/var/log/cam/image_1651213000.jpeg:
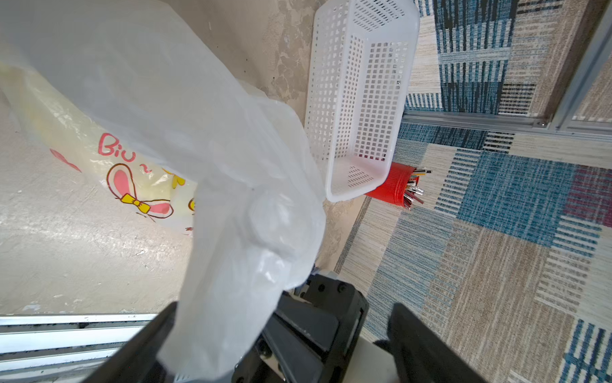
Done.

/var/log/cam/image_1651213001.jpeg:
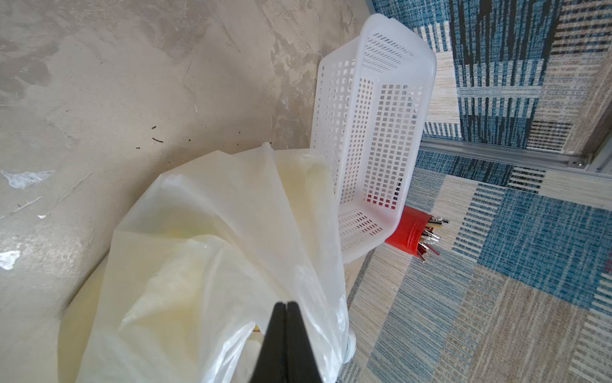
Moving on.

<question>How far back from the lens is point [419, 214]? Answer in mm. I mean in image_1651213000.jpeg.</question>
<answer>778 mm</answer>
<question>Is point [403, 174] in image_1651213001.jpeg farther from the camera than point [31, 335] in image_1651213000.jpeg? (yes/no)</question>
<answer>yes</answer>
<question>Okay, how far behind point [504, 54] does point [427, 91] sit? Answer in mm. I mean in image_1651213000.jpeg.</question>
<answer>204 mm</answer>
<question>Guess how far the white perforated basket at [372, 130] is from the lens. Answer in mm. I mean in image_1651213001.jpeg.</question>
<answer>537 mm</answer>
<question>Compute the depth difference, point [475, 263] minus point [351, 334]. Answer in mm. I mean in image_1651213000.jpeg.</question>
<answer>497 mm</answer>
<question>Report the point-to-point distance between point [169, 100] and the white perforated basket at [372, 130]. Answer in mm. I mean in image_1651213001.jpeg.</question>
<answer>427 mm</answer>
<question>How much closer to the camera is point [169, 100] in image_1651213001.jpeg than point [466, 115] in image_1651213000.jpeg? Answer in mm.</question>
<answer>538 mm</answer>
